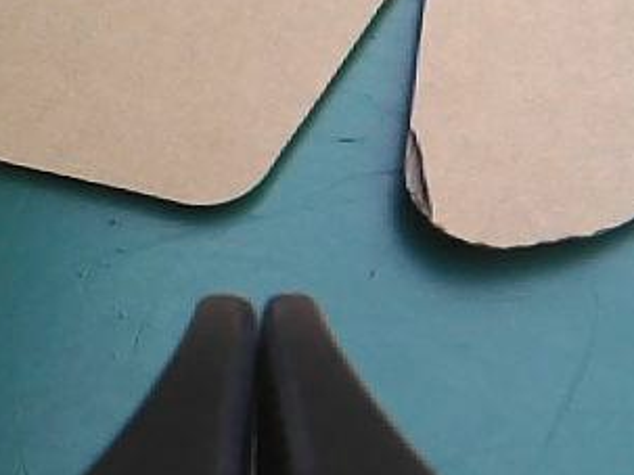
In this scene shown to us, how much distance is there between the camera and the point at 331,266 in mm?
256

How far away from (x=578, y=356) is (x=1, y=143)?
15.0 centimetres

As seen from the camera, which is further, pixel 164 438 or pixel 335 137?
pixel 335 137

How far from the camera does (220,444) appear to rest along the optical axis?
0.089 meters

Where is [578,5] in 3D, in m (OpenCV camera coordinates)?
(0.075, -0.066, 0.296)

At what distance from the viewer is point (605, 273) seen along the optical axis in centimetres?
26.4

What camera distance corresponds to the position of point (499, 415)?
247mm

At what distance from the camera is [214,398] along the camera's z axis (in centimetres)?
9.5

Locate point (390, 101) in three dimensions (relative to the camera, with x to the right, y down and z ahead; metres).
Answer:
(0.020, -0.036, 0.274)

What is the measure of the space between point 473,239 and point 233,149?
0.211 ft

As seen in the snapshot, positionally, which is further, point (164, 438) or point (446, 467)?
point (446, 467)

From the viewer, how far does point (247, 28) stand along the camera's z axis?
0.907 feet

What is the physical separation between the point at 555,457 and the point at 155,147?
0.118 meters

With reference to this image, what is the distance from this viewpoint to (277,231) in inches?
10.13

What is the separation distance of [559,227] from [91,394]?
0.399ft

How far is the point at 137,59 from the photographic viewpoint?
26.9 centimetres

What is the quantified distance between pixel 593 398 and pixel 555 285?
0.027 meters

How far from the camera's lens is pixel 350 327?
25.1cm

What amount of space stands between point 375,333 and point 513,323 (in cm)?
3.4

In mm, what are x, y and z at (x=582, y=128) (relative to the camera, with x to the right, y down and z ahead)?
(70, -29, 278)
